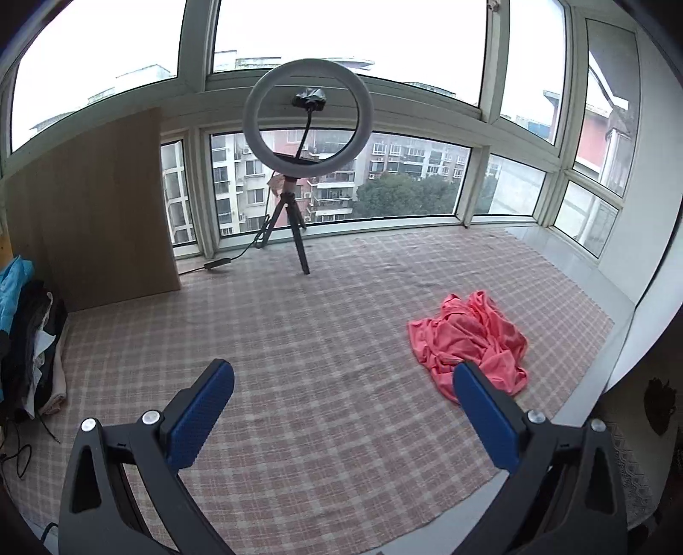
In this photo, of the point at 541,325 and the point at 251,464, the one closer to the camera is the point at 251,464.
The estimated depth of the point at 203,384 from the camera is 0.08 meters.
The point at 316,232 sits 0.73 meters from the camera.
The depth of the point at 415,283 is 0.61 meters.
